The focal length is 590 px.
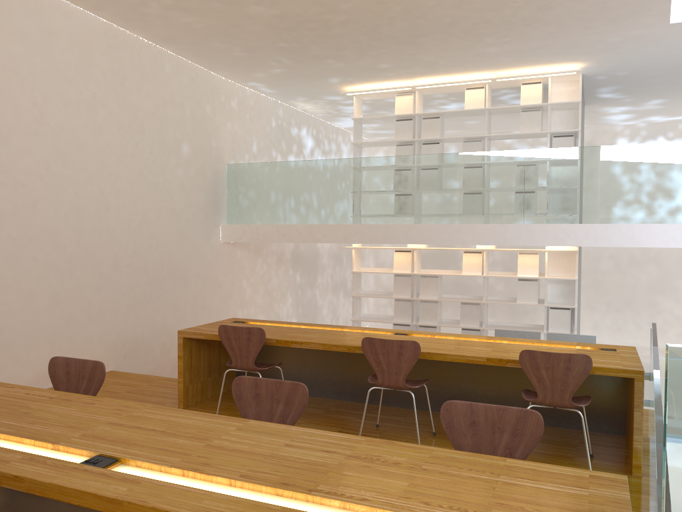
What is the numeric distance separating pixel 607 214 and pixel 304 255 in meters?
5.00

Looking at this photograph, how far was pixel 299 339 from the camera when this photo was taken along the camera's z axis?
4.15m

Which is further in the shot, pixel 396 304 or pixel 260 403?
pixel 396 304

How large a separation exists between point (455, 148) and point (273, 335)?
27.0 ft

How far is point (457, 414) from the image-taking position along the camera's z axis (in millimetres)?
2314

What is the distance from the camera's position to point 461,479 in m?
1.80

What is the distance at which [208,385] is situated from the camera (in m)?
4.82

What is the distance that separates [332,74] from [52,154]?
347 cm

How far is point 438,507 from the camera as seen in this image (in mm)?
1615

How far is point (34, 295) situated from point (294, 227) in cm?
297

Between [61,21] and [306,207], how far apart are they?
3156 mm

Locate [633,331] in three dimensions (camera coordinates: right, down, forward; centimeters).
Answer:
(517, 133, 1047)

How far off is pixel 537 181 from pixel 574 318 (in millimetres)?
2125

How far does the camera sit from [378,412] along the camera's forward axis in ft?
13.5

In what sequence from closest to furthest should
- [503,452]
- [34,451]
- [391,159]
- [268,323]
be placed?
[34,451] → [503,452] → [268,323] → [391,159]

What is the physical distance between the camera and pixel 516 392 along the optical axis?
13.9 feet

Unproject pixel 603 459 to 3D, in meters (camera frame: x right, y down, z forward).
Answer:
(1.58, 1.22, 3.57)

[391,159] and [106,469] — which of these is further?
[391,159]

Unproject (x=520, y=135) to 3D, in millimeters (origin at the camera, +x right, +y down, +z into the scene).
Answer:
(2179, -1468, 7171)

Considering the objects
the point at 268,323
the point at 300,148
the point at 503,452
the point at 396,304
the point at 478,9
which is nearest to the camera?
the point at 503,452

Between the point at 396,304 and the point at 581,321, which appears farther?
the point at 581,321

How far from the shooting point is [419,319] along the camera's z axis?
777cm

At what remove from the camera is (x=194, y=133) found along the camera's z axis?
22.7 ft
